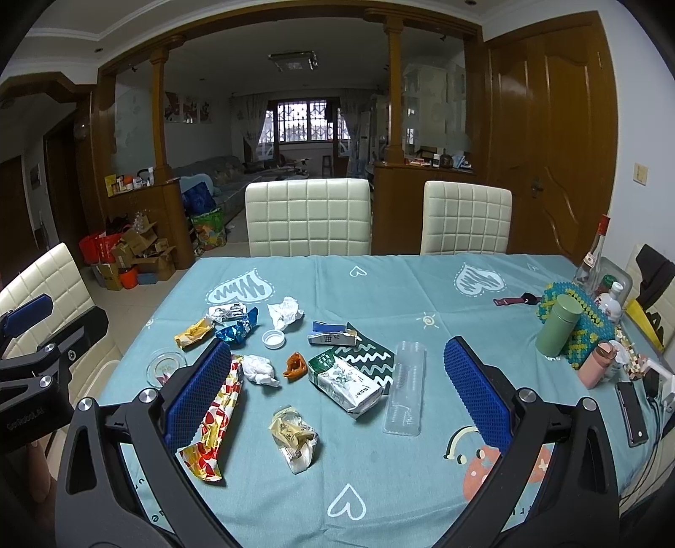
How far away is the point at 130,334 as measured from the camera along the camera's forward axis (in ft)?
4.595

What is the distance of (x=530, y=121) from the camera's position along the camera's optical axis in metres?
1.150

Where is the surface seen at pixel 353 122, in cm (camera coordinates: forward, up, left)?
(512.0, 330.8, -36.5)

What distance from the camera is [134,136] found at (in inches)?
69.07

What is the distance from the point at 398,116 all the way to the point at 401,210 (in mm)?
785

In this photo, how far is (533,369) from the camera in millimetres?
350

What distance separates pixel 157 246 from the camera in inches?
77.69

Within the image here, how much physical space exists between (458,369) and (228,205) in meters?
3.585

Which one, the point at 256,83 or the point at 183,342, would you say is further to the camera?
the point at 256,83

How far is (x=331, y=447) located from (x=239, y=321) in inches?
10.87

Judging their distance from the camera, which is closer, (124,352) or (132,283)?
(124,352)

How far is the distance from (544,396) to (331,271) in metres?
0.559

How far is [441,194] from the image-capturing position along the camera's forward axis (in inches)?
32.02

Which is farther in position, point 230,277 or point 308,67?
point 308,67

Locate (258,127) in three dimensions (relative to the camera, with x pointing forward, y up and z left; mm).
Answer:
(5116, 3273, 1805)

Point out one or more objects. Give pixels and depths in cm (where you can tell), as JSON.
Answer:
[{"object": "green flask", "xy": [557, 325], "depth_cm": 34.7}, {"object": "orange wrapper", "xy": [295, 365], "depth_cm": 39.0}, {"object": "phone", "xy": [631, 409]}, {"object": "yellow wrapper", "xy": [194, 333], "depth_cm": 43.1}, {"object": "bottle cap", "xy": [273, 338], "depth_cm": 44.8}, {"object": "beaded box", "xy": [591, 333]}]

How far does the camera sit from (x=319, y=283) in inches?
24.33

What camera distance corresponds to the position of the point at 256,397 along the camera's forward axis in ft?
1.119
